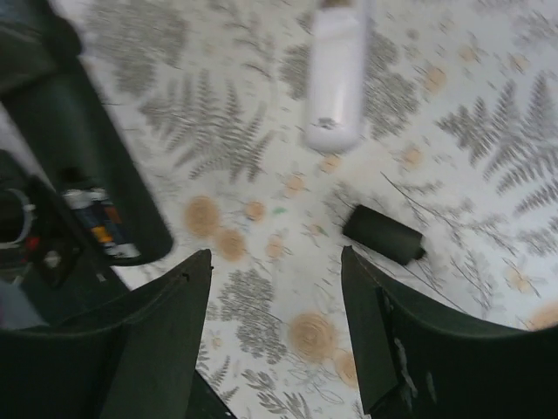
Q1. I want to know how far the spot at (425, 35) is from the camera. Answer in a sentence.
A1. The scene depth at the spot at (425, 35) is 25.0 centimetres.

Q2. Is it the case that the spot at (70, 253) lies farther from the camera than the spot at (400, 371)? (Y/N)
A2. Y

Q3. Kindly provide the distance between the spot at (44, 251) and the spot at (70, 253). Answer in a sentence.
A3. The 3D distance between the spot at (44, 251) and the spot at (70, 253) comes to 4.4 centimetres.

